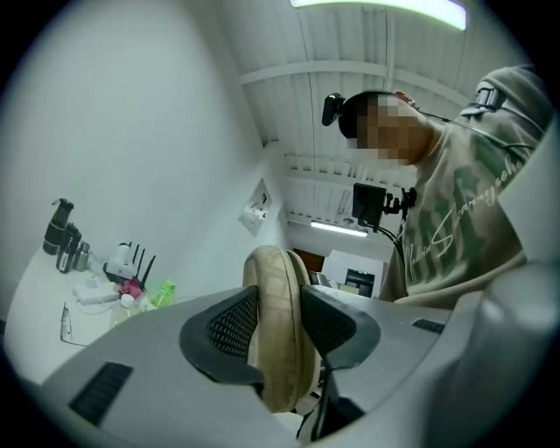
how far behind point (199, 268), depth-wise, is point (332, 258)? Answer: 13.2 feet
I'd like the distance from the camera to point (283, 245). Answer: 12.6 feet
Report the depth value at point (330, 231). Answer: 11.6 feet
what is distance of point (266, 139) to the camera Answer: 5.9 feet
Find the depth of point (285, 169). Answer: 7.0 feet
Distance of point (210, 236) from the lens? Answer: 3.8 feet
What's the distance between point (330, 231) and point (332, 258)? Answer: 6.9 feet
